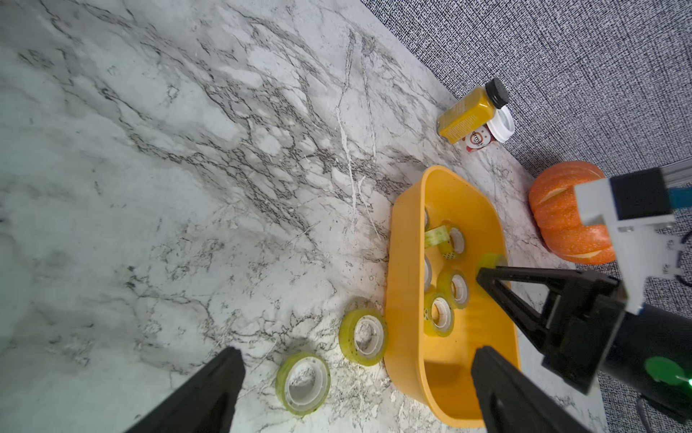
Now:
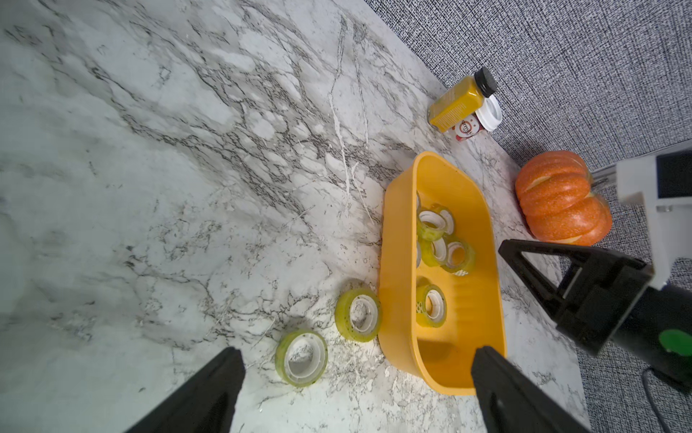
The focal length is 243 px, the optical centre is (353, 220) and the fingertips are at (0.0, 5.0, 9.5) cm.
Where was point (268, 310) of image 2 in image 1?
[270, 331]
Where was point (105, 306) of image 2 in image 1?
[104, 329]
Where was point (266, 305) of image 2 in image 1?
[268, 326]
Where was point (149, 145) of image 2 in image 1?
[155, 163]
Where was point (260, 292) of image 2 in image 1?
[262, 312]
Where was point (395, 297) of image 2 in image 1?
[402, 316]
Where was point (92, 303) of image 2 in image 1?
[91, 326]
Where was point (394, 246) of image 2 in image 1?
[402, 264]
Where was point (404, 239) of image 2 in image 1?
[411, 254]
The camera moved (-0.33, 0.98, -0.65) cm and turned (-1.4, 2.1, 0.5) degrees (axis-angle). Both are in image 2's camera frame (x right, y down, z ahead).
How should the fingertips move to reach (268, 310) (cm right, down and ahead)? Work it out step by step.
In image 1: (270, 331)
Lens distortion: small
With the camera's turn undone = (270, 331) rotated by (1.4, -2.1, -0.5) degrees = (262, 326)
Disparity in y = 326 - 310 = 16 px
Pixels from centre = 326 - 220 = 106 px
Depth = (focal length * move down - pixels from centre * move ahead) / disparity = (243 * 0.98 - 106 * (-0.65)) / 16 = (238.14 - (-68.9)) / 16 = 307.04 / 16 = 19.2 cm
Right of the camera ~ -6.7 cm
Down from the camera ~ 6.7 cm
From the fingertips = (right, down, depth) - fingertips = (-6.7, 6.7, 19.2) - (0.0, 5.0, 9.5) = (-6.7, 1.7, 9.7) cm
Between the fingers? no
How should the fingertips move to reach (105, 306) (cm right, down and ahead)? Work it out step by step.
In image 1: (104, 329)
Lens distortion: small
With the camera's turn undone = (104, 329) rotated by (1.4, -2.1, -0.5) degrees = (89, 328)
Disparity in y = 328 - 306 = 22 px
Pixels from centre = 328 - 220 = 108 px
Depth = (focal length * move down - pixels from centre * move ahead) / disparity = (243 * 0.98 - 108 * (-0.65)) / 22 = (238.14 - (-70.2)) / 22 = 308.34 / 22 = 14.0 cm
Right of the camera ~ -14.4 cm
Down from the camera ~ 4.7 cm
From the fingertips = (right, down, depth) - fingertips = (-14.4, 4.7, 14.0) - (0.0, 5.0, 9.5) = (-14.4, -0.3, 4.5) cm
Between the fingers? no
